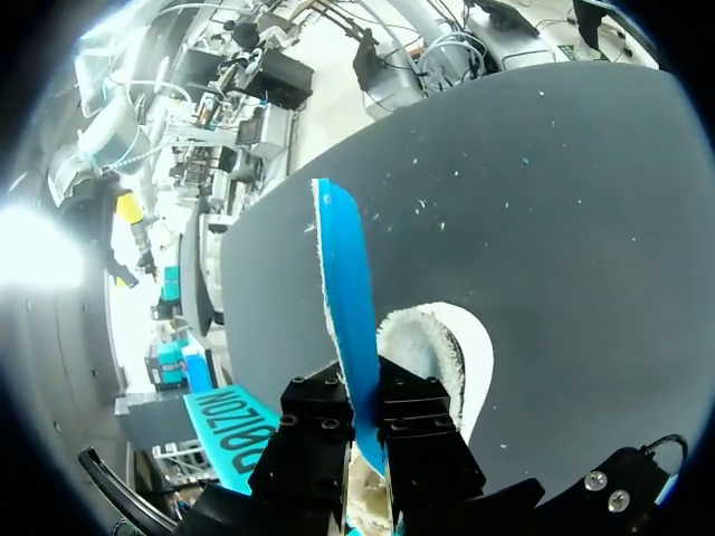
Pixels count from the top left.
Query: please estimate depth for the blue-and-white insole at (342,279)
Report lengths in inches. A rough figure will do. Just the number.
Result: 3
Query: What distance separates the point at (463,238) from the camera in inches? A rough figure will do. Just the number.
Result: 6
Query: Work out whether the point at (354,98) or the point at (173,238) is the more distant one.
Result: point at (173,238)
